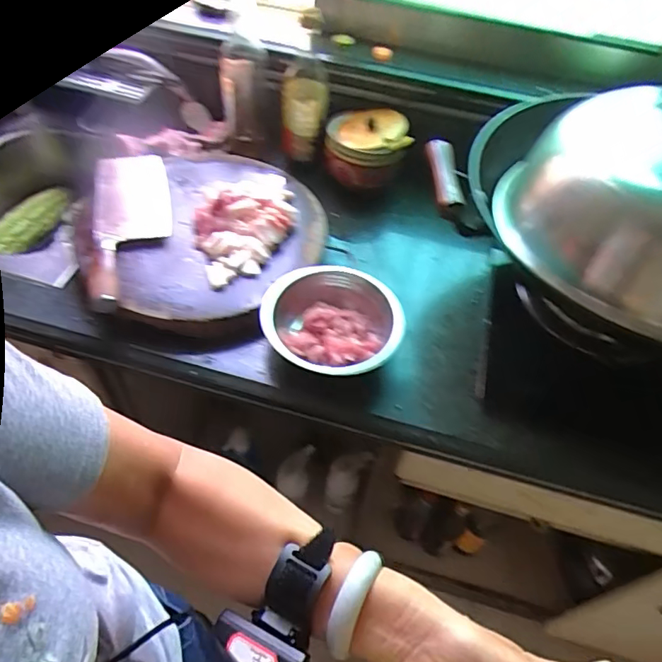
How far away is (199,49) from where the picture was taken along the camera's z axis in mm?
874

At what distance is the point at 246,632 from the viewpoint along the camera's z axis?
0.34 meters

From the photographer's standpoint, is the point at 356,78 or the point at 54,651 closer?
the point at 54,651

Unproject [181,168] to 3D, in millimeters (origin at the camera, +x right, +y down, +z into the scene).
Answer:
(-238, -258, 815)

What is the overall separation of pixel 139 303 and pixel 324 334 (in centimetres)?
24.1

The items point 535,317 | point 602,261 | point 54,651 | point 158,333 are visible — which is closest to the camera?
point 54,651

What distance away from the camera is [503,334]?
709mm

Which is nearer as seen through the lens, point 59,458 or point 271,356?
point 59,458

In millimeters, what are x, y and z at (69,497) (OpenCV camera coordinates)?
(-152, 97, 297)

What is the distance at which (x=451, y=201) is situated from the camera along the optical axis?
0.57 meters

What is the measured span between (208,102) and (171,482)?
803mm

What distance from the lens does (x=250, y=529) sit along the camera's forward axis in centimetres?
35.0

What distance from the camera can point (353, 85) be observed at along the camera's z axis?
2.726ft

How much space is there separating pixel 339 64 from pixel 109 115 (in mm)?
421

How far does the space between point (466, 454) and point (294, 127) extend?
22.70 inches

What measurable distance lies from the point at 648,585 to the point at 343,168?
80.8cm

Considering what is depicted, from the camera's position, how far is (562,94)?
737 millimetres

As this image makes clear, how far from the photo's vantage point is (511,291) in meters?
0.80

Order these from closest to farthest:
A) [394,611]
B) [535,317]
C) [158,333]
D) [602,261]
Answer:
1. [394,611]
2. [602,261]
3. [158,333]
4. [535,317]

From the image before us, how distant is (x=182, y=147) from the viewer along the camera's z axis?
34.50 inches

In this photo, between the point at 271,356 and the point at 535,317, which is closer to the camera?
the point at 271,356

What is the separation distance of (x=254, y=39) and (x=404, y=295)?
0.52 metres

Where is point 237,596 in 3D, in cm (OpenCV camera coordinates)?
(-6.5, 18.3, 35.3)
